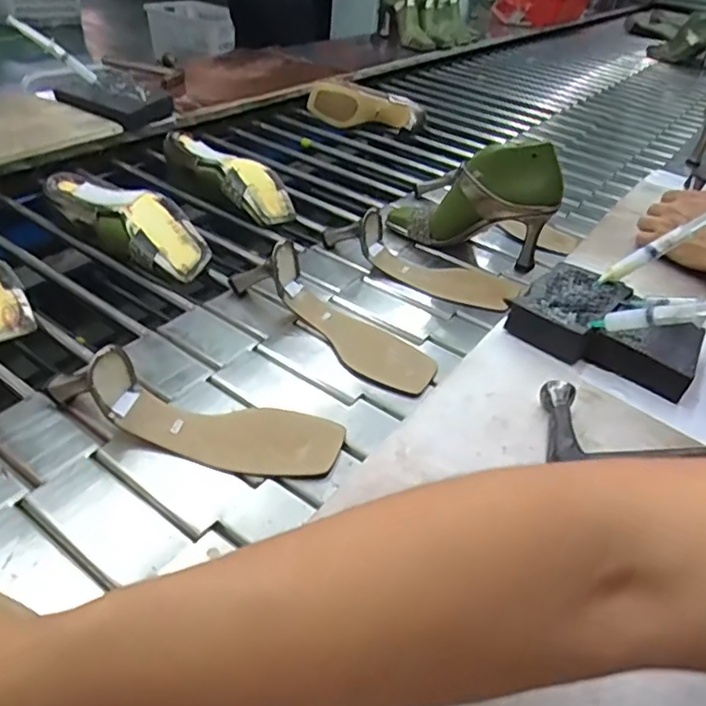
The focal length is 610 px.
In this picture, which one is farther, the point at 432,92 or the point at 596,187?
the point at 432,92

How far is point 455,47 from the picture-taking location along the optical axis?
1.740m

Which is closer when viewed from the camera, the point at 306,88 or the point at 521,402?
the point at 521,402

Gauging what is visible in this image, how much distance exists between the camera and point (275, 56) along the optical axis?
4.352 feet

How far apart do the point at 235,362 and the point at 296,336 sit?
76mm

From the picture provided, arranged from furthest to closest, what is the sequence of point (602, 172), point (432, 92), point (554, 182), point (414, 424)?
point (432, 92), point (602, 172), point (554, 182), point (414, 424)

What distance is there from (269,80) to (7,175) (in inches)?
23.60

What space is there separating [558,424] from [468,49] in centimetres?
164.5

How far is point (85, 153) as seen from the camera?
946 millimetres

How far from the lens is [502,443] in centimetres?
47.5

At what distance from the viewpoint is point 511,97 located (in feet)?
4.975

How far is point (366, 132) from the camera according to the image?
117.7cm

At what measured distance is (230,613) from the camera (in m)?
0.237

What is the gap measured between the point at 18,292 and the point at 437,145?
831 millimetres

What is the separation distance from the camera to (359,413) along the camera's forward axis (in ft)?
1.843

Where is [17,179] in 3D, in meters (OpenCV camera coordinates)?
(-0.482, -0.250, 0.874)

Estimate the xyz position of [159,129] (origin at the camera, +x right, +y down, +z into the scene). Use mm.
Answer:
(-327, -378, 1026)

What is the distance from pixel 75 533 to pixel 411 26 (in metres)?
1.628

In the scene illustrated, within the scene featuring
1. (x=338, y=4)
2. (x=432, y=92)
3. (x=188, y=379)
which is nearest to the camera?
(x=188, y=379)

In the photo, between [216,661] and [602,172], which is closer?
[216,661]

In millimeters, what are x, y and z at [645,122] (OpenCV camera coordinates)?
(713, -560, 1477)

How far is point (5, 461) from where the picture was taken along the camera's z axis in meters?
0.483

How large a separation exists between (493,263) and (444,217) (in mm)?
100
